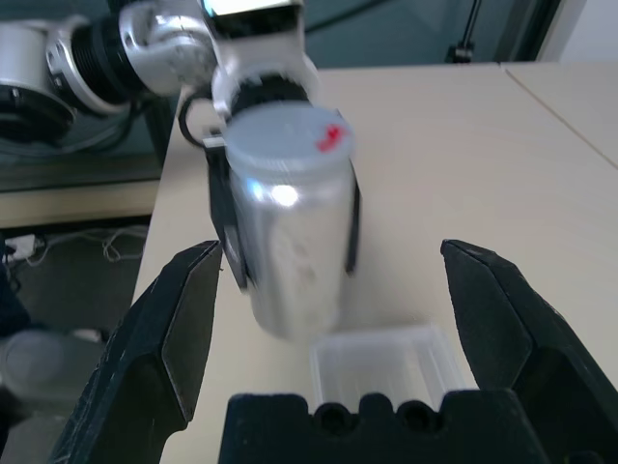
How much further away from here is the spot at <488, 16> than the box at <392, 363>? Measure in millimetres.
1234
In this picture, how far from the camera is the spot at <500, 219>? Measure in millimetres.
430
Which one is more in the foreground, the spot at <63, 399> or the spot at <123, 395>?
spot at <123, 395>
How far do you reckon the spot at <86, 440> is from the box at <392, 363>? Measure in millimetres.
276
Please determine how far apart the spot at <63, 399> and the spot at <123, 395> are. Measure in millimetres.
523
